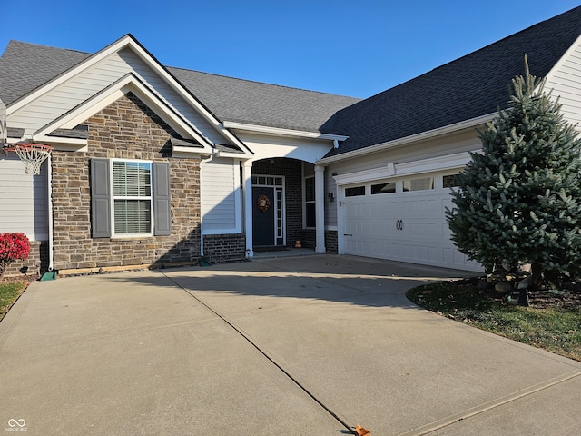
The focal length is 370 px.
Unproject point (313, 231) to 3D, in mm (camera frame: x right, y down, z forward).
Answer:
(891, 507, 14148)

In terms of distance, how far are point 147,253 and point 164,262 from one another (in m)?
0.49

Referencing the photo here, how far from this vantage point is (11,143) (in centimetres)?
829

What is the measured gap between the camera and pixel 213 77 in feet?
48.4

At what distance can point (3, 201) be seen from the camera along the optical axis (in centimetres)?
842

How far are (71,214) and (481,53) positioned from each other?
12412mm

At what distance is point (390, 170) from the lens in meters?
10.4

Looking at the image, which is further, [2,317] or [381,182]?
[381,182]

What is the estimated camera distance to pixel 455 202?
607 cm

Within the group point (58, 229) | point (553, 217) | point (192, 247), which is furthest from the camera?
point (192, 247)

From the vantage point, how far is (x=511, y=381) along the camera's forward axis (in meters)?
3.26

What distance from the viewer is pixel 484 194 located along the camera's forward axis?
5684mm

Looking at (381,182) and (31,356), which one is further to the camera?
(381,182)

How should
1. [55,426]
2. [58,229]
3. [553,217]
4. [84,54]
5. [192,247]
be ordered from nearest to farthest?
[55,426] < [553,217] < [58,229] < [192,247] < [84,54]

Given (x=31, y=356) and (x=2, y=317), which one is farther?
(x=2, y=317)

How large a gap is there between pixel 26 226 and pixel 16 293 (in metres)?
2.35

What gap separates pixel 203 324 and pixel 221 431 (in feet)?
7.91

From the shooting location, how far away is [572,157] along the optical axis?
5602 mm

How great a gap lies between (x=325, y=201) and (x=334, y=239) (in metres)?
1.50

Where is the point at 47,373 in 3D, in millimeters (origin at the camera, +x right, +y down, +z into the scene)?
(-2309, 1481, 3494)

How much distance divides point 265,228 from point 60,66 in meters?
8.28

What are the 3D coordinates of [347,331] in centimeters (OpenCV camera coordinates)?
(71, 142, 461)

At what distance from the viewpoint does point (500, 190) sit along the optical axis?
5453mm
